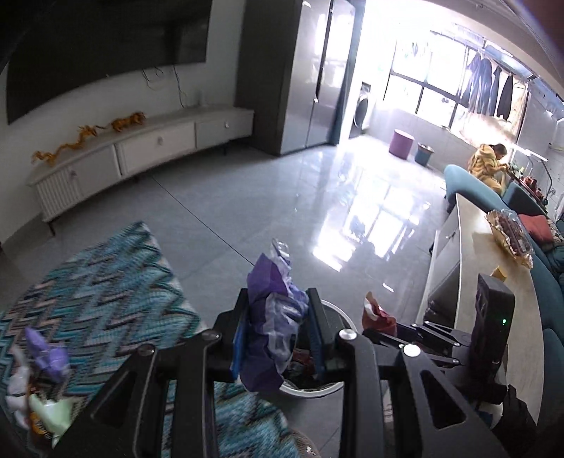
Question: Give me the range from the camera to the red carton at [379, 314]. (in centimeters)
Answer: approx. 21.1 cm

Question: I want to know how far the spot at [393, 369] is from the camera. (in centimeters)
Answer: approx. 6.1 cm

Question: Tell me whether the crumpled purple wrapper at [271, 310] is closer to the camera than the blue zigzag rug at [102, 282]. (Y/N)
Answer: Y

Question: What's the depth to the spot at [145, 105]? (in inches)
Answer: approx. 44.8 in

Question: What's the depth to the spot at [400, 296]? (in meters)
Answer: approx. 0.883 m

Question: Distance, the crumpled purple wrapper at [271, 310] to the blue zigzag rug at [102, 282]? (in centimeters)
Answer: approx. 29.8 cm

